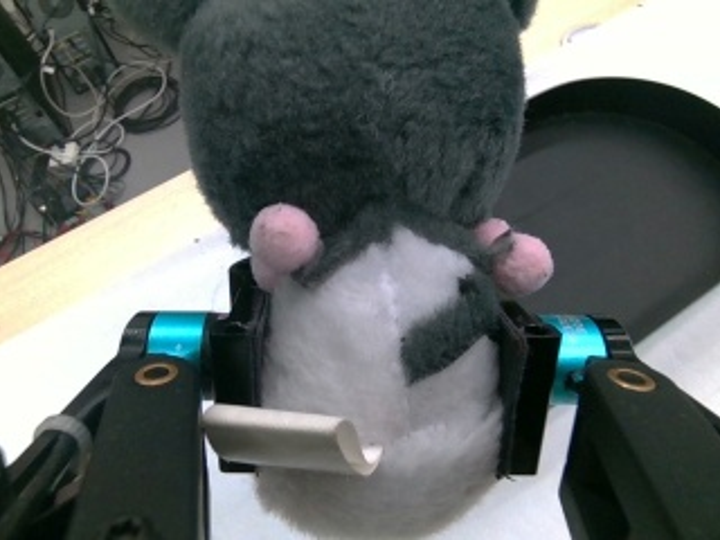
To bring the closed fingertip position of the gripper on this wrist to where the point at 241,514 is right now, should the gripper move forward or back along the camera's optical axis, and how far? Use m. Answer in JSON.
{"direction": "forward", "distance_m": 0.125}

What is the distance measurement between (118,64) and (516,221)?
4.969 feet

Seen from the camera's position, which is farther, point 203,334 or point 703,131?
point 703,131

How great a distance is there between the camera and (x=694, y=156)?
1.065 feet

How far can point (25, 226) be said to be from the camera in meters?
1.188

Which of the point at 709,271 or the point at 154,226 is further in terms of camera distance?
the point at 154,226

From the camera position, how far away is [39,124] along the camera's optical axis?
124.3 centimetres

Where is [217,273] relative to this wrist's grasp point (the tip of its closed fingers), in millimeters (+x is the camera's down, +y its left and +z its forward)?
(-5, 91, 194)

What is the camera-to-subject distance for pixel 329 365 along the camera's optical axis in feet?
0.272

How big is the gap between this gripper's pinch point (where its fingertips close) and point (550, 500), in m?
0.183

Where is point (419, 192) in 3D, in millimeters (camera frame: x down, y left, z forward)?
(-13, -10, 84)

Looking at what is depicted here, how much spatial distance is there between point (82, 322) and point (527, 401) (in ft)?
0.962

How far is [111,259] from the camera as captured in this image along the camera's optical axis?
13.30 inches

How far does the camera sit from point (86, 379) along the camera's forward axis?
277mm

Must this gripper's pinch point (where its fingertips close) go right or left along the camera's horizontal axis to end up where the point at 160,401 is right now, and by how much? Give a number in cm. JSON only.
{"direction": "left", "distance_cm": 2.7}

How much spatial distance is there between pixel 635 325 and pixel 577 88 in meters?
0.163

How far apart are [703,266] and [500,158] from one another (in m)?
0.259

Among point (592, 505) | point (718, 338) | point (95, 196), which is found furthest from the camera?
point (95, 196)

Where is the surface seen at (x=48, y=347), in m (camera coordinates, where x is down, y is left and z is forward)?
(0.049, 0.195, 0.288)

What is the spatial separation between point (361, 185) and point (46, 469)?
6.1cm

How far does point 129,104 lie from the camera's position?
1366 millimetres

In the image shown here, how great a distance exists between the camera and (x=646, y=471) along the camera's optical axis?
59 mm

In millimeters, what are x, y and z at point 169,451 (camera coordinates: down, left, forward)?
(22, 23, 57)

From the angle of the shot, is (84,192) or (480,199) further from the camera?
(84,192)

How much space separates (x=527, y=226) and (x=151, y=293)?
0.240 meters

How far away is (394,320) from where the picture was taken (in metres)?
0.081

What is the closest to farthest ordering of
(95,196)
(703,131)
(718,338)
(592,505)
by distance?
(592,505) < (718,338) < (703,131) < (95,196)
